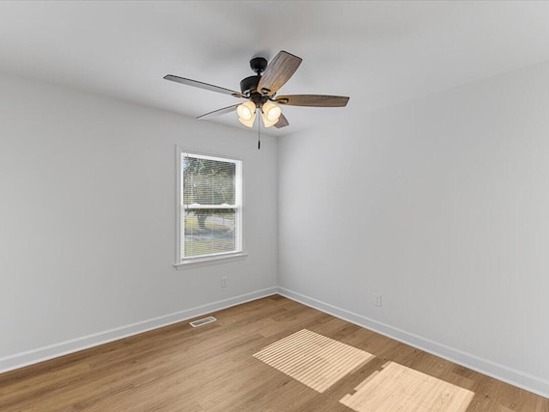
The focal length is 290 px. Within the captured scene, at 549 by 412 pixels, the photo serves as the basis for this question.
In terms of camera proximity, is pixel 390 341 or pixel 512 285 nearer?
pixel 512 285

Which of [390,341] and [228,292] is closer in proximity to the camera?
[390,341]

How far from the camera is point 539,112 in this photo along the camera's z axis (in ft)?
7.24

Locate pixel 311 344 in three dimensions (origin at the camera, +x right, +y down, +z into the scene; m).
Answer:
(0.37, 1.39, 2.93)

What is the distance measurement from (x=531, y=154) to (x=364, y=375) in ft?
7.16

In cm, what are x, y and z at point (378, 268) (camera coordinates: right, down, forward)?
(116, 70, 324)

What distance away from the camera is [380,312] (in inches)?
126

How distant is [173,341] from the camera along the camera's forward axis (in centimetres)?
302

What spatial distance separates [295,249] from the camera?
426cm

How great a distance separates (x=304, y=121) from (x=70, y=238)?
285 centimetres

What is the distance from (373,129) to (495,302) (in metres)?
2.00

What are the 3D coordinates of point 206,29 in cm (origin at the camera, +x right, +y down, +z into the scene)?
(-43, -113, 186)

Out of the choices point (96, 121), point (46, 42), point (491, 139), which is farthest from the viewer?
point (96, 121)

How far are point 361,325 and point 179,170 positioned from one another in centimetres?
280

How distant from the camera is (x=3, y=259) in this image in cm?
245

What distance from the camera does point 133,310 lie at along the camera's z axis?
3.16m

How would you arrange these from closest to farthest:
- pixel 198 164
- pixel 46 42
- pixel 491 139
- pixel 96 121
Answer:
pixel 46 42, pixel 491 139, pixel 96 121, pixel 198 164

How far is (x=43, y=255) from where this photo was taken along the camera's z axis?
8.63ft

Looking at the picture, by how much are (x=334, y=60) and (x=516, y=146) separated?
5.23 ft

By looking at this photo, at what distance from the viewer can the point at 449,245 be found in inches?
106

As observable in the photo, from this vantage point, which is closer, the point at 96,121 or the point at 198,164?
the point at 96,121

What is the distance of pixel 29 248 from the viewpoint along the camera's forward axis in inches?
101

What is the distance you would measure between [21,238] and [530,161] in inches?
166
